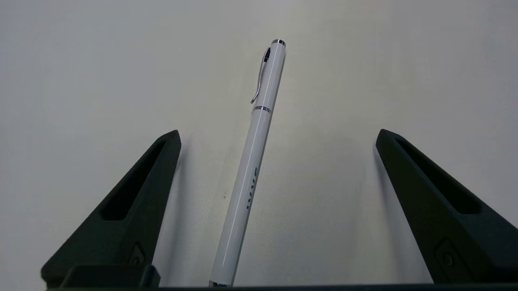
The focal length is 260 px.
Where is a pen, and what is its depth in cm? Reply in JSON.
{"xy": [272, 62], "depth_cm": 15.0}
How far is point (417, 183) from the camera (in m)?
0.090
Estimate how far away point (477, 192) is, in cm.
12.6
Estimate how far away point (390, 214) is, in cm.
12.3
